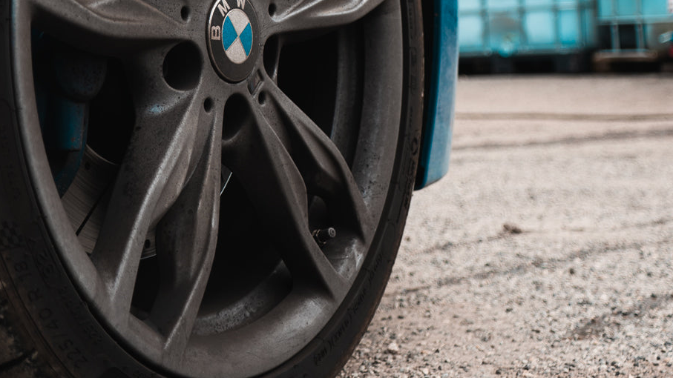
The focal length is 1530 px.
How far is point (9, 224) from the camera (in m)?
1.13
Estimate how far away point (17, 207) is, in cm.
113.8
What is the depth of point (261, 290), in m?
1.45
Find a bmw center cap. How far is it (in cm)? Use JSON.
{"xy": [232, 36], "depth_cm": 135.4}
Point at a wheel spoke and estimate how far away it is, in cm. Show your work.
Position in the image: (188, 244)
Edges: (166, 350), (217, 107)
Apparent size = sqrt((217 - 166)^2 + (350 - 107)^2) = 248 px
Real size: about 21.3 cm
Distance = focal length * real size / apparent size = 1530 * 21.3 / 248 = 131.4 cm
